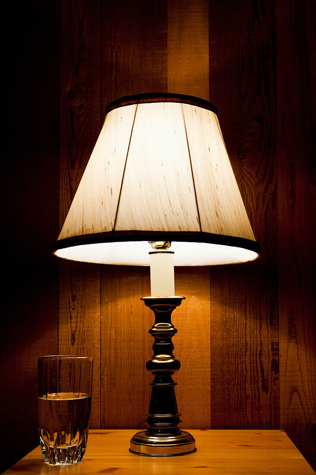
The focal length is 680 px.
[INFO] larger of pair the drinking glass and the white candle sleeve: the drinking glass
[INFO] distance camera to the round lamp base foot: 33.7 inches
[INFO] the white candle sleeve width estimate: 1.2 inches
